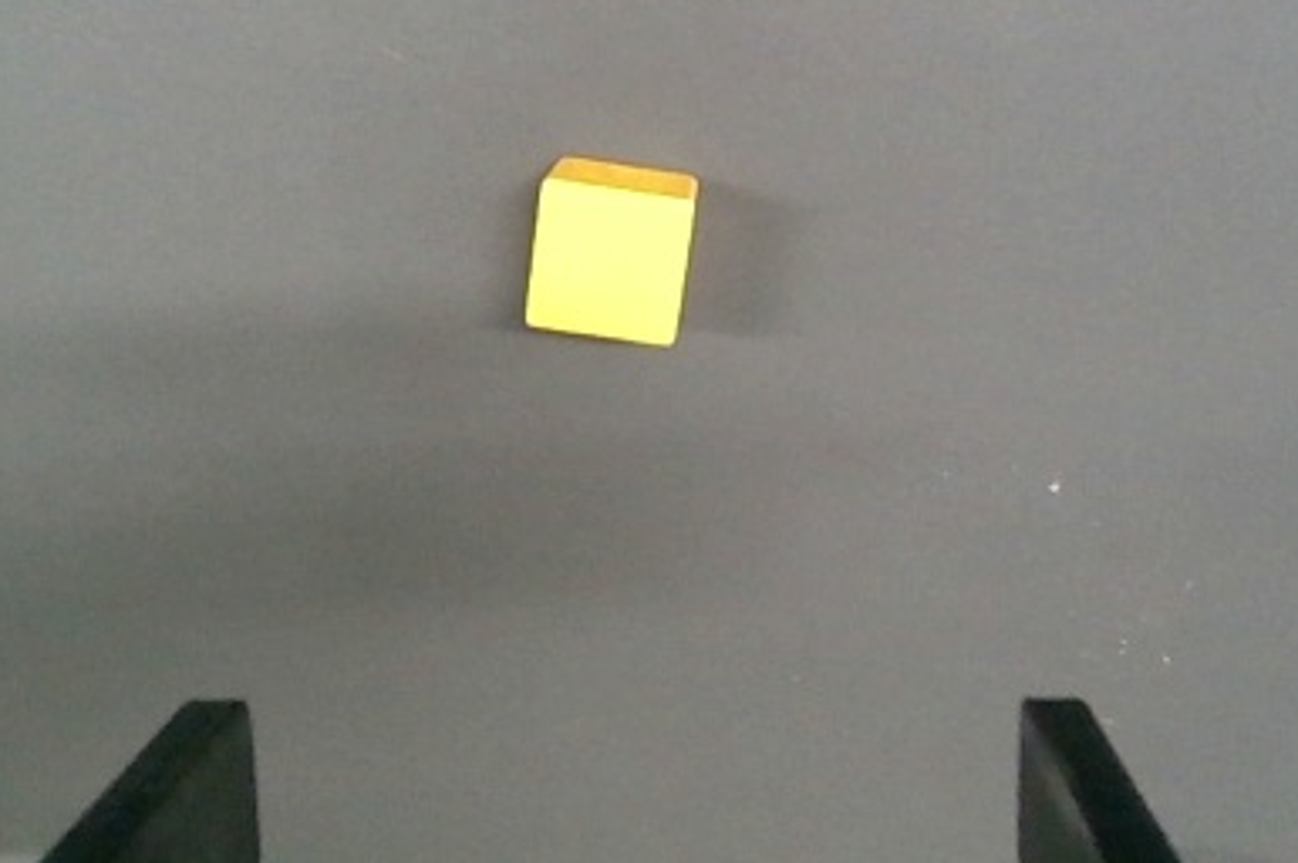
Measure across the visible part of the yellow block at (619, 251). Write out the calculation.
True size ≈ 4.9 cm
Edge pixels: (537, 240), (687, 261)
Size in pixels = √((687 − 537)² + (261 − 240)²) = 151 px
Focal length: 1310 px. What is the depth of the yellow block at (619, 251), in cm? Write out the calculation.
Distance from the camera = focal length × true size / size in pixels = 1310 × 4.9 / 151 = 42.5 cm
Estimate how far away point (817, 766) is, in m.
0.525
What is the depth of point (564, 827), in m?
0.532
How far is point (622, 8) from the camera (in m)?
0.454
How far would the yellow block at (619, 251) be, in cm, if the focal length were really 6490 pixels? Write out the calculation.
Distance from the camera = focal length × true size / size in pixels = 6490 × 4.9 / 151 = 210.6 cm
